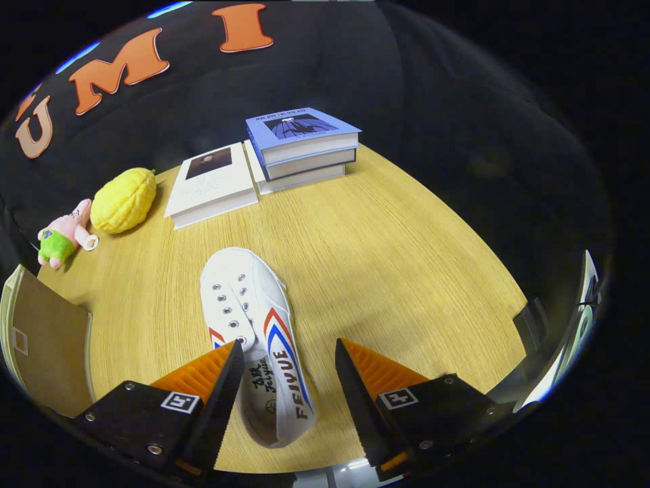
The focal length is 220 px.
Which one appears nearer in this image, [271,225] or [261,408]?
[261,408]

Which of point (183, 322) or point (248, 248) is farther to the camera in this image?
point (248, 248)

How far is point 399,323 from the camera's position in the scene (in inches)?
7.79

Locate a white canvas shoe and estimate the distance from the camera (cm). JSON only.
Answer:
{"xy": [255, 325], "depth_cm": 16.1}

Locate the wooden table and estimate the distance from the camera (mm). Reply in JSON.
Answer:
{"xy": [376, 257], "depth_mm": 257}

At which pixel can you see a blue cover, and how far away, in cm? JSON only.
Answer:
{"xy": [300, 146], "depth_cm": 30.9}

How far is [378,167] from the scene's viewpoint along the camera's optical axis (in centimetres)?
39.9

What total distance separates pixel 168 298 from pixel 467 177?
0.955 meters

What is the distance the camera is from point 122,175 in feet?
0.986

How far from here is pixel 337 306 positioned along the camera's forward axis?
0.219 m

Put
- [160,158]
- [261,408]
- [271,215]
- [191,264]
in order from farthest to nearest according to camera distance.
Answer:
[160,158], [271,215], [191,264], [261,408]

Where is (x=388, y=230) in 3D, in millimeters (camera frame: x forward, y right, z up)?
(286, 84, 20)

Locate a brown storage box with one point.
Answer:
[48, 339]

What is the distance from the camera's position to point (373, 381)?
0.087 meters

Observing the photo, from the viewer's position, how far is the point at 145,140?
1.483ft

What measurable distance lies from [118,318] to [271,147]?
0.378 m

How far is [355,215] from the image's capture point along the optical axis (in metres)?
0.312

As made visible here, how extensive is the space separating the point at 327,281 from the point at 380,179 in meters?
0.241

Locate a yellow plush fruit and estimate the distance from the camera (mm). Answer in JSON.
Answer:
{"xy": [121, 200], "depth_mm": 277}

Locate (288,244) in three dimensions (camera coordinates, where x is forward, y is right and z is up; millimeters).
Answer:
(287, -47, 0)

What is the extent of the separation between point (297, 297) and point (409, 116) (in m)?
0.856

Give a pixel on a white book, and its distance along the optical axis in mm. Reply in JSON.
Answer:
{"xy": [210, 185], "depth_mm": 351}

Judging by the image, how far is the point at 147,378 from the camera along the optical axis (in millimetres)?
151
